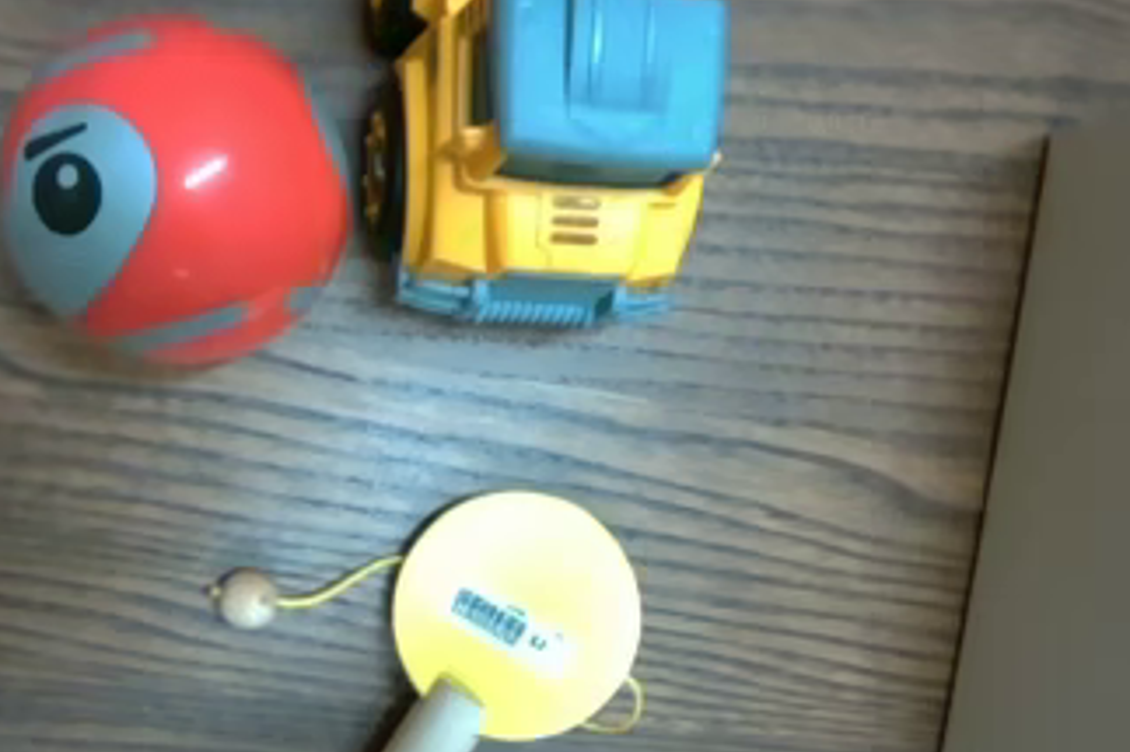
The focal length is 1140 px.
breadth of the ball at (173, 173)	5.4cm
